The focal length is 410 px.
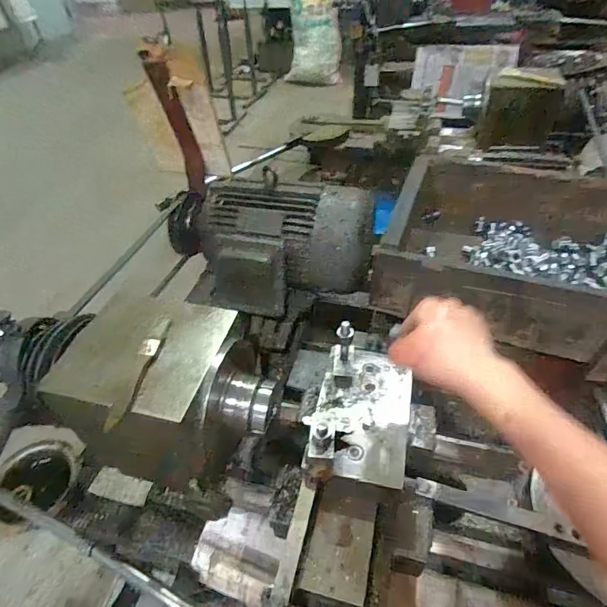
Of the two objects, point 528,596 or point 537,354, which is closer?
point 528,596

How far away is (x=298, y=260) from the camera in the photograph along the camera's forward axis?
2.402ft

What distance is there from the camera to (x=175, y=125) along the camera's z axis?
35.08 inches

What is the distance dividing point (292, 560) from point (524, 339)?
0.42 meters

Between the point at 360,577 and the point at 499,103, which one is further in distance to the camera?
the point at 499,103

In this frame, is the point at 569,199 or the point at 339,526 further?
the point at 569,199

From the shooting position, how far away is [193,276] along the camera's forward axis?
82.4cm

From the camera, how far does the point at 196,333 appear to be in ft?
1.59

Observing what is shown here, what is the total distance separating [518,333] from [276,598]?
453mm

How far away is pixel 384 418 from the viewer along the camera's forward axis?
50.9 centimetres

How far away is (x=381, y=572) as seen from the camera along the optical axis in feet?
1.45

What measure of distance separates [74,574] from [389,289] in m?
1.35

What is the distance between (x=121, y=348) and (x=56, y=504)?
0.32m

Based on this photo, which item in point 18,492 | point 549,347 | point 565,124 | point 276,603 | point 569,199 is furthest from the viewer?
point 565,124

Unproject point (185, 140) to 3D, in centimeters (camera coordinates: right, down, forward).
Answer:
(-26.4, -36.5, 92.4)

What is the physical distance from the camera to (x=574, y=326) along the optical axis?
21.97 inches

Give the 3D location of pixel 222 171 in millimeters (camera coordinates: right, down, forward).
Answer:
(-191, -312, 977)

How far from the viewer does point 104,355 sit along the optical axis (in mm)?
481

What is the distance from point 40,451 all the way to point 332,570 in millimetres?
527

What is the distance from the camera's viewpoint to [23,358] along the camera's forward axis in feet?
1.76

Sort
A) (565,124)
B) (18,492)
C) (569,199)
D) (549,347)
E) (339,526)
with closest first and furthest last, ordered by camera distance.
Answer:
(339,526)
(549,347)
(18,492)
(569,199)
(565,124)

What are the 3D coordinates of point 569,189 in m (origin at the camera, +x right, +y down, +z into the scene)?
(0.490, -0.209, 0.759)

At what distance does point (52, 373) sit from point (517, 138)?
1.23m
